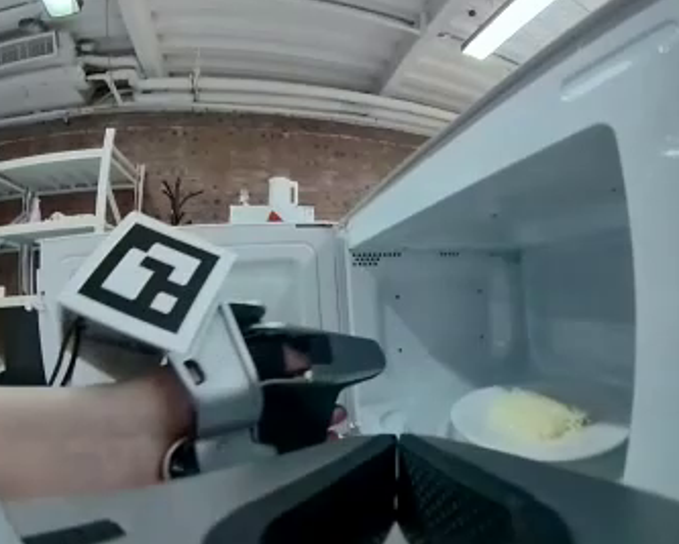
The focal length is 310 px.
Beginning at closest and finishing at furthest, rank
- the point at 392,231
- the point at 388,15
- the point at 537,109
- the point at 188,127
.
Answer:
the point at 537,109 → the point at 392,231 → the point at 388,15 → the point at 188,127

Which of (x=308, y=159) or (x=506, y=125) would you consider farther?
(x=308, y=159)

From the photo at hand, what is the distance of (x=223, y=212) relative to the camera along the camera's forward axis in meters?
2.387

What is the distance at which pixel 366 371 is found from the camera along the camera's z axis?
0.201 meters

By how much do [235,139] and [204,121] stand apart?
30.7 centimetres

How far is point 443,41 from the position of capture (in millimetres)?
1979

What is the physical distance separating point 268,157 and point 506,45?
2144 millimetres

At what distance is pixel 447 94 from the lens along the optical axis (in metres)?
2.677

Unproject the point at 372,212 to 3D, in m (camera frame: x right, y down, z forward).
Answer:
(0.025, -0.048, 0.243)

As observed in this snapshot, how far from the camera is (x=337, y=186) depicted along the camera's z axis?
2.625 m

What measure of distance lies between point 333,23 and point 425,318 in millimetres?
2420

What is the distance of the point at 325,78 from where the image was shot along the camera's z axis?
99.42 inches

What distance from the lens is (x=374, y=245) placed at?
293 mm

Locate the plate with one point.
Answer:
(582, 437)

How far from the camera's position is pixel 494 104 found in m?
0.101

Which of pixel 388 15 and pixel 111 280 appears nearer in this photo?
pixel 111 280

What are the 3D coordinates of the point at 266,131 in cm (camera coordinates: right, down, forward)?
(-64.1, -117.8, 250.1)

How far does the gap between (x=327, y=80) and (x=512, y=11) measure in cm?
170.2
